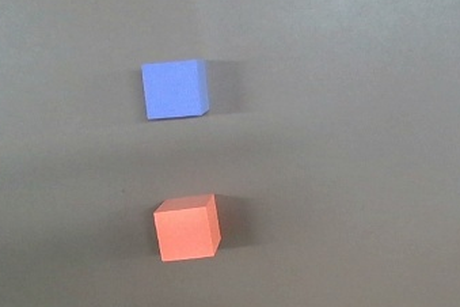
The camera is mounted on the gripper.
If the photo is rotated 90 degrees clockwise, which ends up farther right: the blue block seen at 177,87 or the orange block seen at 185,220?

The blue block

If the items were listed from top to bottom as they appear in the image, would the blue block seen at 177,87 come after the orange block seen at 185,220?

No

